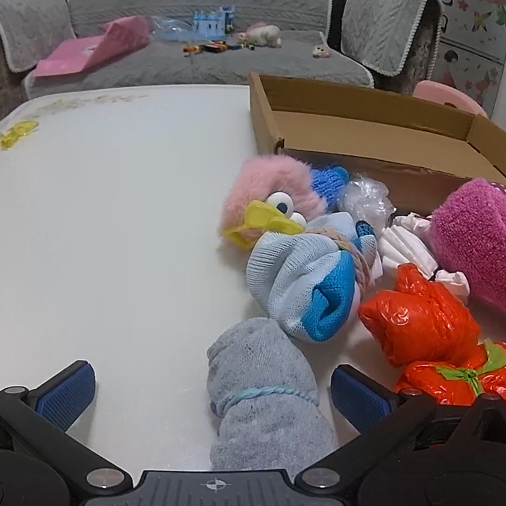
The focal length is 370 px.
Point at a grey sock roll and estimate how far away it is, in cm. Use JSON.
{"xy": [277, 431], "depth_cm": 11.0}
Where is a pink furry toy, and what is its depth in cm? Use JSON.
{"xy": [489, 228], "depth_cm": 14.9}
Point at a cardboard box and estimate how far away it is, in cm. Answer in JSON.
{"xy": [424, 149], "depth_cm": 34.8}
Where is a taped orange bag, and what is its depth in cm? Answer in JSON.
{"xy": [418, 321], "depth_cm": 13.7}
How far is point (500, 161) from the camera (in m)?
0.34
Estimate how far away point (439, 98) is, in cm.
73.5
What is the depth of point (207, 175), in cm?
28.6
